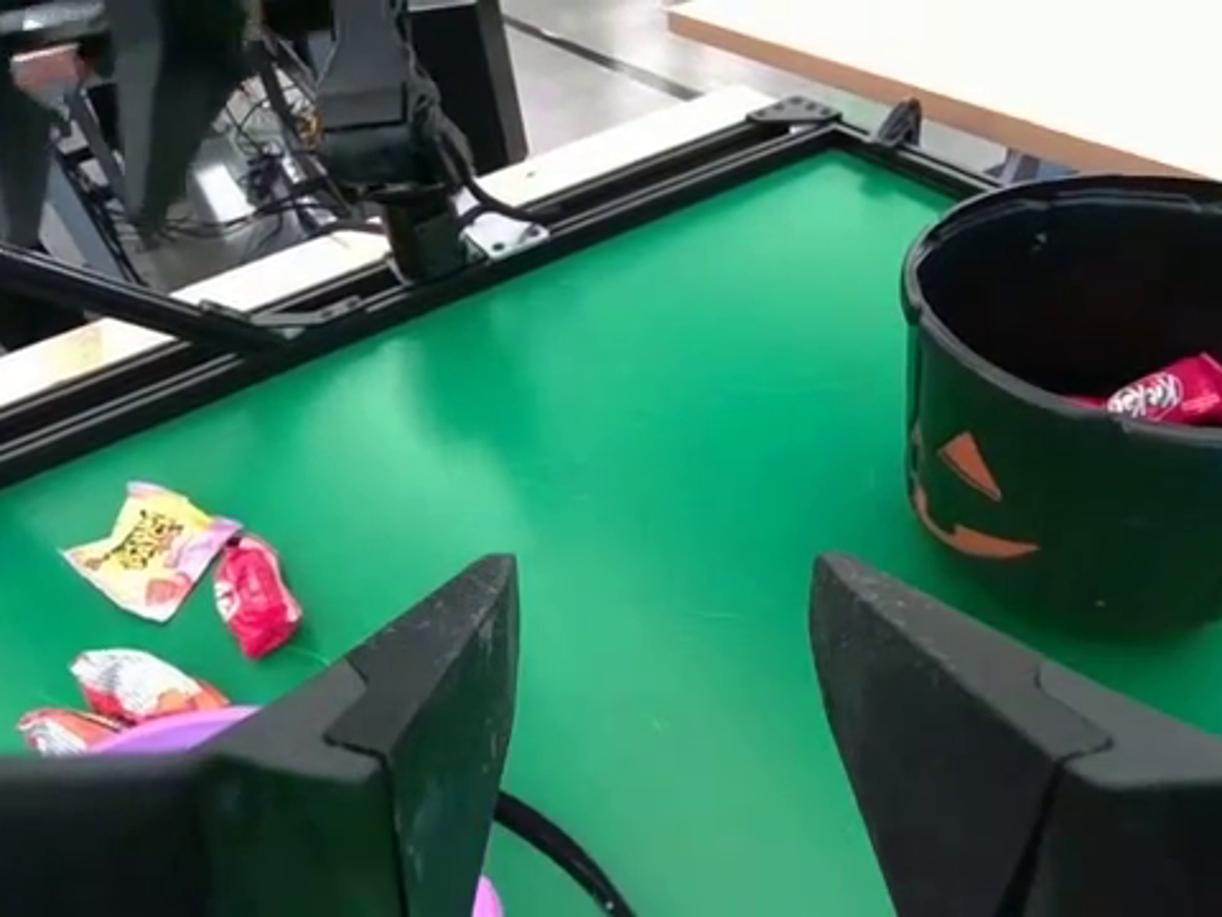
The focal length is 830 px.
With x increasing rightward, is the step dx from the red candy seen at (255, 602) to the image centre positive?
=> yes
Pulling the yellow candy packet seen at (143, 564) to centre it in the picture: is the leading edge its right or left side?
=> right
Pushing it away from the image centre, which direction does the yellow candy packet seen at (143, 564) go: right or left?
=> left
